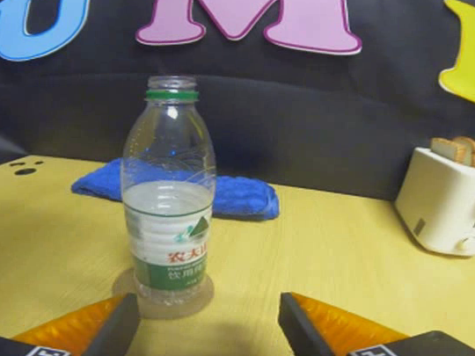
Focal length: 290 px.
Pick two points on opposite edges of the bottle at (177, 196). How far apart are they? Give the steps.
Actual span ≈ 5.9 cm
Opposite edges: (122, 196), (214, 196)
Span in pixels = 214 − 122 = 92 px
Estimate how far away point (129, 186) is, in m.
0.18
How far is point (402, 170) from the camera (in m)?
0.44
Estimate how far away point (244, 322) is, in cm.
22.5
